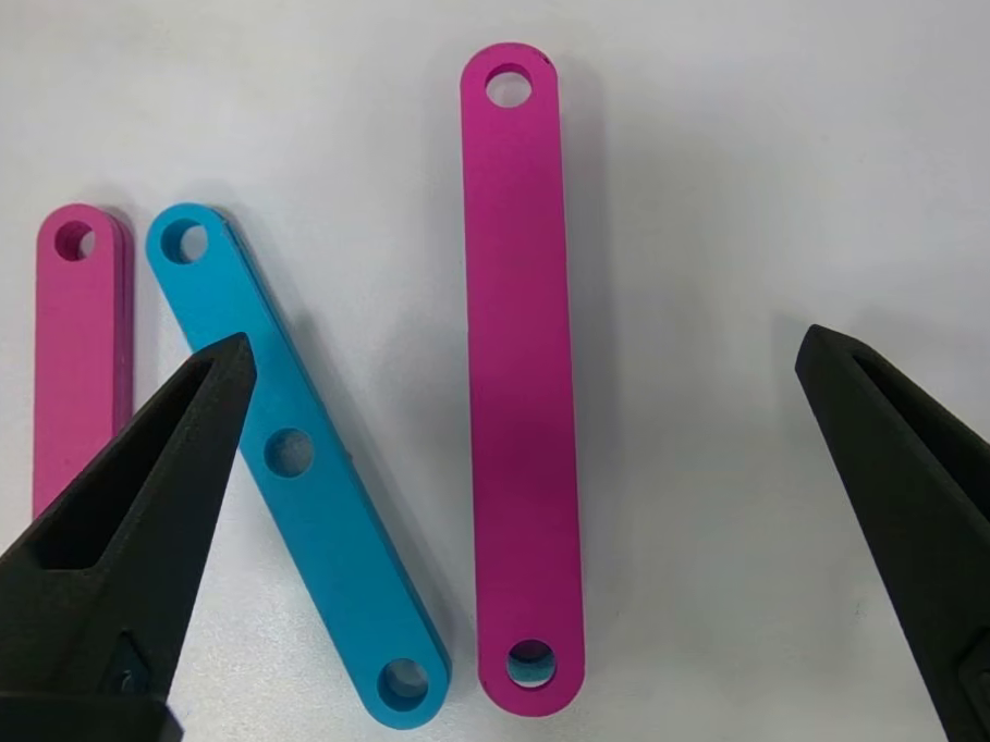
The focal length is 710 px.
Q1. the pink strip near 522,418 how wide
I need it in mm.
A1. 20 millimeters

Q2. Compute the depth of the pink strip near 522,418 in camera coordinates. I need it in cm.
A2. 13.6 centimeters

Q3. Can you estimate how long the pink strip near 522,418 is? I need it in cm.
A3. 13.2 centimeters

